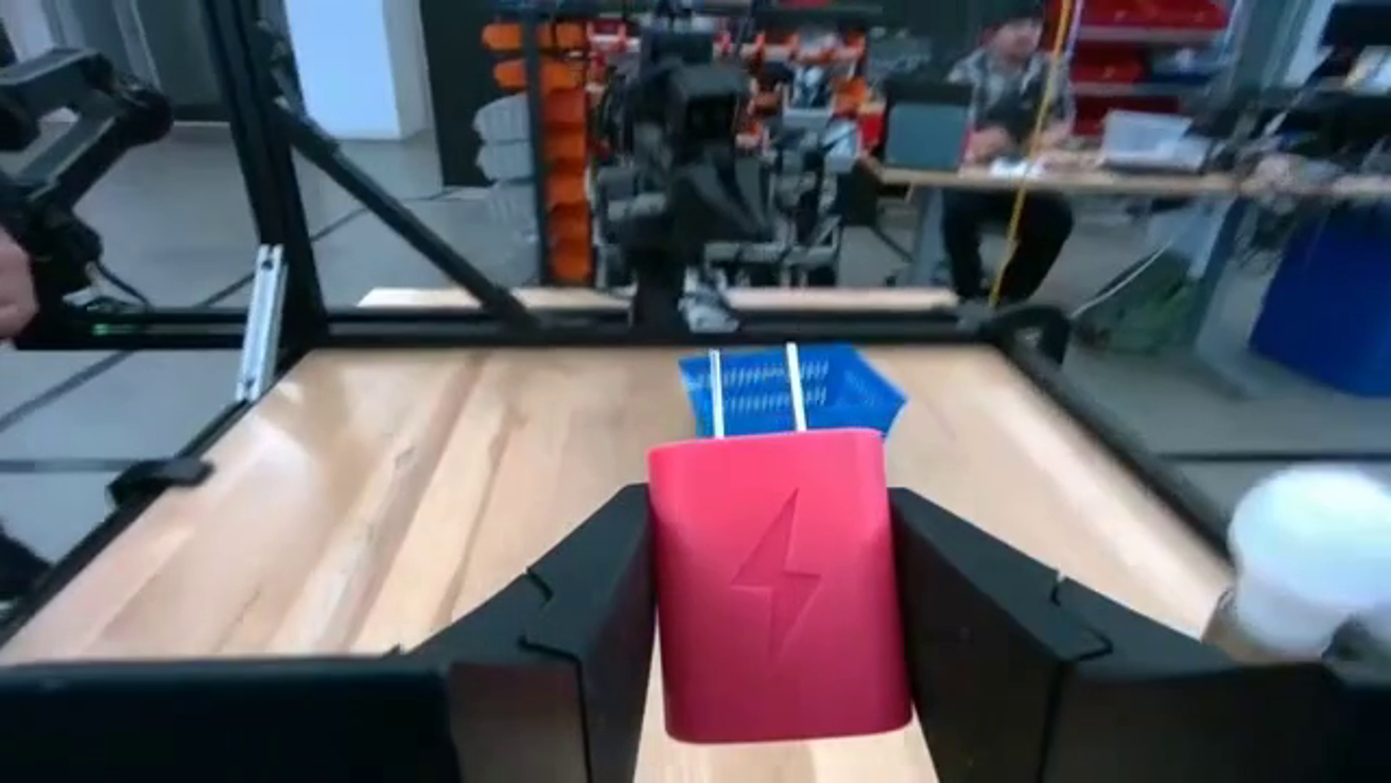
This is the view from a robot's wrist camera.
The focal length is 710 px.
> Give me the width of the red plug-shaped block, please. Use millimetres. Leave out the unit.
31
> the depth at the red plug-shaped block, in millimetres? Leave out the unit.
89
